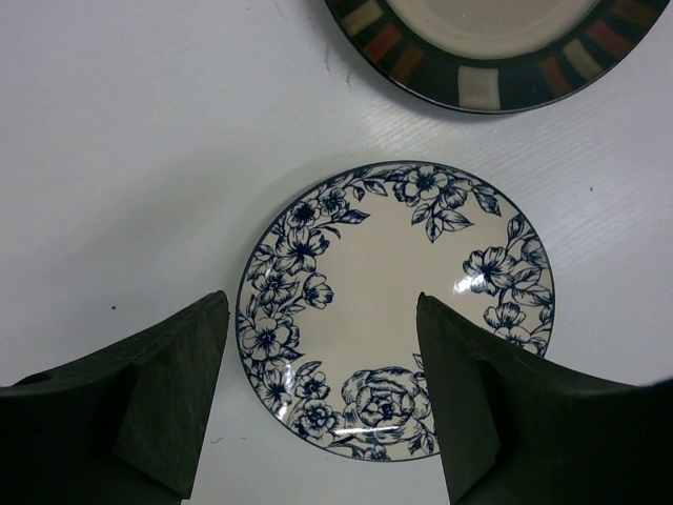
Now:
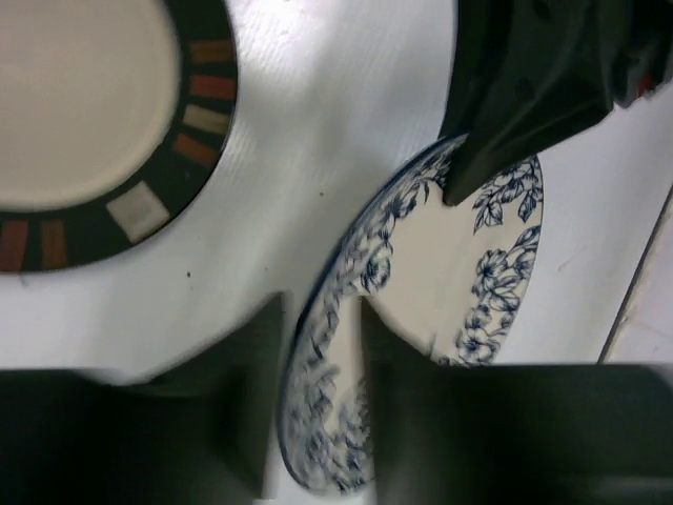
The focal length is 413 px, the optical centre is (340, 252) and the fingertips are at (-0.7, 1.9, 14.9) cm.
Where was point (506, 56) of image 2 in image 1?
out of view
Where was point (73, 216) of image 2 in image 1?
[432, 55]
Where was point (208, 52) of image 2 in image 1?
[629, 10]
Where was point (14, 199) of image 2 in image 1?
[404, 13]
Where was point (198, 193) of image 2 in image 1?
[531, 108]
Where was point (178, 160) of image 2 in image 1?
[535, 74]
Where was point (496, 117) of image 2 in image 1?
out of view
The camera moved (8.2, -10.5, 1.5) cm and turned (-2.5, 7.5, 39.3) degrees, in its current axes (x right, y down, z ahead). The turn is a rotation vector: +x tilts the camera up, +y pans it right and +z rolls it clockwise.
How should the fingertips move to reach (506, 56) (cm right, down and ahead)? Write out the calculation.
Same point in image 1: out of view, so can't triangulate
Depth: about 14.2 cm
Right of the camera = (x - centre x) * depth / focal length = (506 - 340) * 14.2 / 413 = 5.7 cm
Down from the camera = (y - centre y) * depth / focal length = (56 - 252) * 14.2 / 413 = -6.7 cm
Offset = (right, down, depth) - fingertips = (5.7, -6.7, 14.2) - (-0.7, 1.9, 14.9) = (6.4, -8.6, -0.7) cm
Between the fingers? no
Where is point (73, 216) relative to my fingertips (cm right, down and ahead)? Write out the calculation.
Same point in image 1: (432, 55)
Lens distortion: small
With the camera's turn undone = (432, 55) rotated by (2.5, -7.5, -39.3) degrees = (228, 37)
Shift in y = 37 - 216 = -179 px
Pixels from centre = 37 - 252 = -215 px
Depth = (focal length * move down - pixels from centre * move ahead) / shift = (413 * (-10.5) - (-215) * 1.5) / (-179) = (-4336.5 - (-322.5)) / (-179) = -4014 / (-179) = 22.4 cm
Right of the camera: about -14.6 cm
Down from the camera: about -2.0 cm
Offset = (right, down, depth) - fingertips = (-14.6, -2.0, 22.4) - (-0.7, 1.9, 14.9) = (-13.9, -3.9, 7.5) cm
Between the fingers? no
